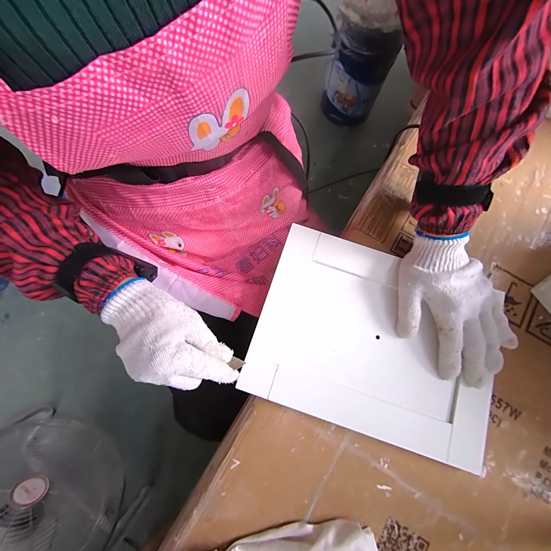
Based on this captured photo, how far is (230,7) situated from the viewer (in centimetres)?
13.7

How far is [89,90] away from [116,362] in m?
1.179

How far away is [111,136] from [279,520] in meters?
0.390

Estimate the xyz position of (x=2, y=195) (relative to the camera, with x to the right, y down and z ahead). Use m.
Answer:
(-0.258, -0.076, 0.234)

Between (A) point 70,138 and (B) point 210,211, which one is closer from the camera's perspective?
(A) point 70,138

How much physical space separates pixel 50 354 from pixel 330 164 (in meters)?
1.497

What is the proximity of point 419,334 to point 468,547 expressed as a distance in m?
0.225

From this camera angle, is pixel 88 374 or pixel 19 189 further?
pixel 88 374

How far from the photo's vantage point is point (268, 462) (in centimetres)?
27.9

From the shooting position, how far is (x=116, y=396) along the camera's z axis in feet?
3.274

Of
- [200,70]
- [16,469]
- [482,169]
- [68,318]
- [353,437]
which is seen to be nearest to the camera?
[200,70]

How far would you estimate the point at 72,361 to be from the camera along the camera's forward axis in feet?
3.402

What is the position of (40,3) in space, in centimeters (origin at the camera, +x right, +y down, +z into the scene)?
(-10.6, -12.3, 11.2)

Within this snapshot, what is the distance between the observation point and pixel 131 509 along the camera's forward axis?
2.531 feet

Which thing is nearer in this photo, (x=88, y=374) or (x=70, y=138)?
(x=70, y=138)

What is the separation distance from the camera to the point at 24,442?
85.9 cm

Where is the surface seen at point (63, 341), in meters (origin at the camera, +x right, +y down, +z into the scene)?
(-0.899, 0.282, 1.053)

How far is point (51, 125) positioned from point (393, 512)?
17.94 inches

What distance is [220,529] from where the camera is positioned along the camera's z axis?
26.3 centimetres

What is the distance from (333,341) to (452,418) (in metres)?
0.155

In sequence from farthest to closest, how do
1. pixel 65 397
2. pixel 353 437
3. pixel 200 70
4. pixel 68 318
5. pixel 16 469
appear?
pixel 68 318, pixel 65 397, pixel 16 469, pixel 353 437, pixel 200 70

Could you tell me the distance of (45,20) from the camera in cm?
11.7

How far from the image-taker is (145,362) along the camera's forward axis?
0.743 feet
